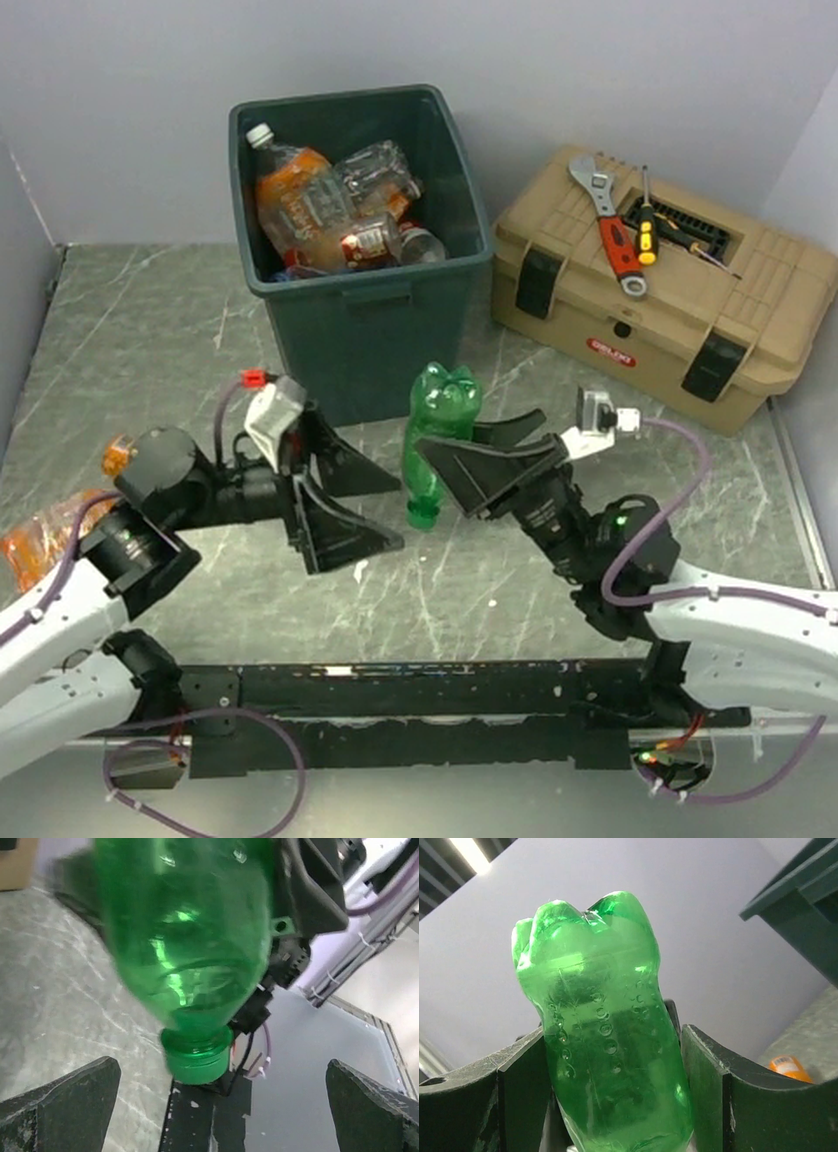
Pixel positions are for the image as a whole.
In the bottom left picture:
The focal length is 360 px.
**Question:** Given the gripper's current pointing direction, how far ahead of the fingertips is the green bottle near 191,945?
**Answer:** 0.012 metres

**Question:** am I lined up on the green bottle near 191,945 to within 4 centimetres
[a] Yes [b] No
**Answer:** [b] No

